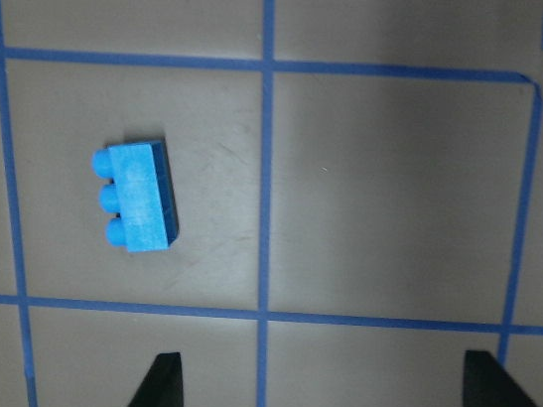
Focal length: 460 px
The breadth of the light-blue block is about 6.4 cm.
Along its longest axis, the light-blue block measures 10.0 cm.
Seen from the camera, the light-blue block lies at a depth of 40.6 cm.
